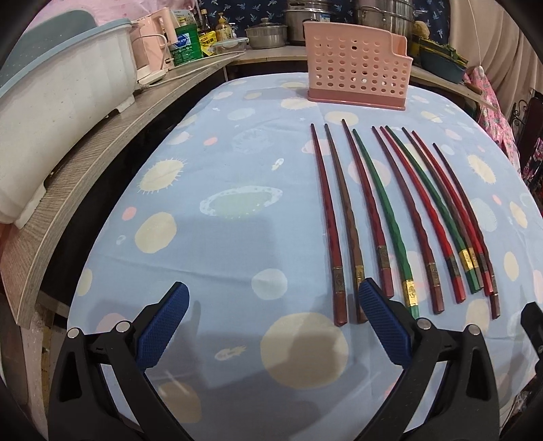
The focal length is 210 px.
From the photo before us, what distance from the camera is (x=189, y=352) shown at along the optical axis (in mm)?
111

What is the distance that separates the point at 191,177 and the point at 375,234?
7.56 inches

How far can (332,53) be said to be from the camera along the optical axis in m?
0.236

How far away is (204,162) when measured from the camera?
22.9 cm

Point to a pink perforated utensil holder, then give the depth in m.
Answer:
(356, 72), 0.253 m

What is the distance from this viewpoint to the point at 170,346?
0.113 metres

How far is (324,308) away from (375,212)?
90 mm

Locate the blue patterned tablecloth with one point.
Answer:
[221, 237]

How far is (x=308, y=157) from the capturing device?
21.3 centimetres

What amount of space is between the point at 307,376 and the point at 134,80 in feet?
1.599

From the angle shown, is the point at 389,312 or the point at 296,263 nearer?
the point at 389,312

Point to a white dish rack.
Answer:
(61,102)

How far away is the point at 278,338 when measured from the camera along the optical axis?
115mm

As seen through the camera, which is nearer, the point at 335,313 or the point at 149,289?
the point at 335,313

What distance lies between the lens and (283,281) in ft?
0.454

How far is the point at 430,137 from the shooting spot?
0.227 meters

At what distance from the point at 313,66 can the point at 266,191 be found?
9.59 inches

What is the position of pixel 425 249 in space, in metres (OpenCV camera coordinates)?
(0.122, 0.023, 0.132)

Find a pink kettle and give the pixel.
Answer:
(153,43)

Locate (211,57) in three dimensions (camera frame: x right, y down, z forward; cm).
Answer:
(-19.8, -53.4, 51.1)

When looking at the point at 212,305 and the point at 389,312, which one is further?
the point at 212,305

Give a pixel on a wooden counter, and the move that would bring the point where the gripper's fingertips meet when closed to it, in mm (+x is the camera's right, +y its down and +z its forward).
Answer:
(101,152), offset (-204, -116, 47)
